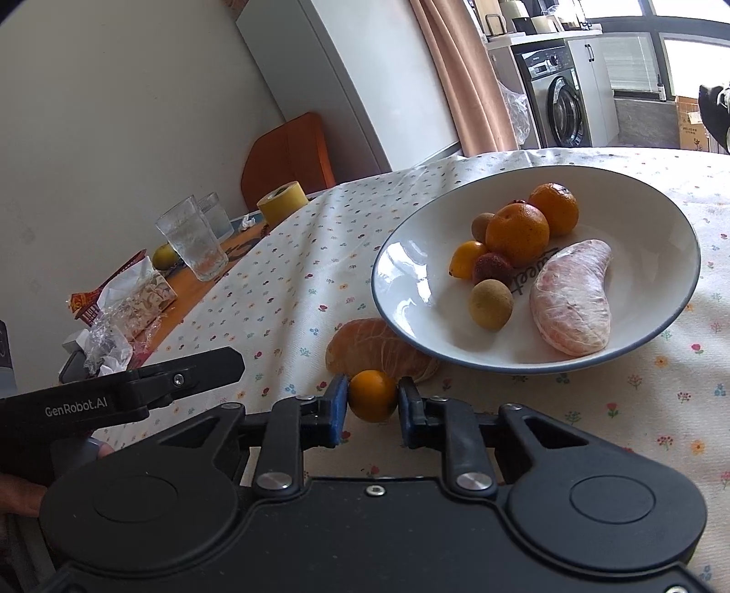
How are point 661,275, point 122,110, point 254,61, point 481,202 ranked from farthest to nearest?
point 254,61 → point 122,110 → point 481,202 → point 661,275

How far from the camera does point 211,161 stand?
3.641ft

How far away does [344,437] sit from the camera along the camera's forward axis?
0.559ft

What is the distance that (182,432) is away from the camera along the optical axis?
7.3 cm

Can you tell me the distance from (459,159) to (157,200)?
1101mm

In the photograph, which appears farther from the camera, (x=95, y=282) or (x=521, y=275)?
(x=95, y=282)

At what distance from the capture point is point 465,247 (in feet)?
0.699

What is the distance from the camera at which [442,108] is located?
989mm

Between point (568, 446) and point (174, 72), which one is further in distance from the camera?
point (174, 72)

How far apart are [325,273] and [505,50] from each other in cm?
140.8

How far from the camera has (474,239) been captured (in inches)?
9.76

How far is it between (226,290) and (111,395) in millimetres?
303

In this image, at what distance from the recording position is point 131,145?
90.0 centimetres

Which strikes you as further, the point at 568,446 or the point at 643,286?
the point at 643,286

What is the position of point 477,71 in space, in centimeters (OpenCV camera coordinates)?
(35.2, -78.5, 93.3)

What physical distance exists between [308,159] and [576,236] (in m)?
0.970

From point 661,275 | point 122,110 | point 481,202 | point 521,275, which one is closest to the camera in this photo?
point 661,275

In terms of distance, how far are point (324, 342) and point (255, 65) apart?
52.79 inches

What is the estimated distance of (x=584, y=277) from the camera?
0.509 ft

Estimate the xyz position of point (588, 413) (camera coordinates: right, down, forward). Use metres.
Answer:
(0.095, 0.050, 0.124)

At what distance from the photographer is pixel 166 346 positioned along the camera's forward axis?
342 mm

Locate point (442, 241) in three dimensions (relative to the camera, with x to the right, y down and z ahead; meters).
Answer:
(0.051, -0.045, 0.249)

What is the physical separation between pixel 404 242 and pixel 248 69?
130.4 centimetres
